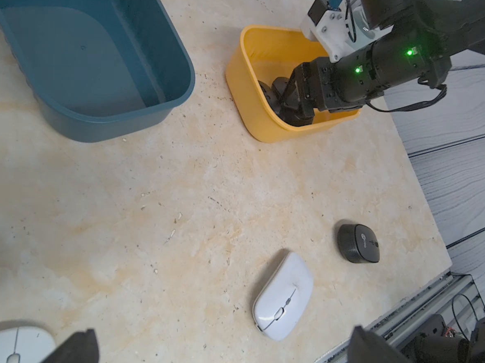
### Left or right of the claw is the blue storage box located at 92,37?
left

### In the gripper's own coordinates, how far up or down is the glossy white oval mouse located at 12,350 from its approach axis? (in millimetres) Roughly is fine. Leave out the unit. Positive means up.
-104

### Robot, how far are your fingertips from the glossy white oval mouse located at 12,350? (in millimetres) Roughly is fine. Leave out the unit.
188

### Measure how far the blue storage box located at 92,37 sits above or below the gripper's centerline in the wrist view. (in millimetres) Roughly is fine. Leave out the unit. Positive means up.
81

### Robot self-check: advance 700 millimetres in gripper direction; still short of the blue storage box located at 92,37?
no

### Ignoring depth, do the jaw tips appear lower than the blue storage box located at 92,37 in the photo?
yes

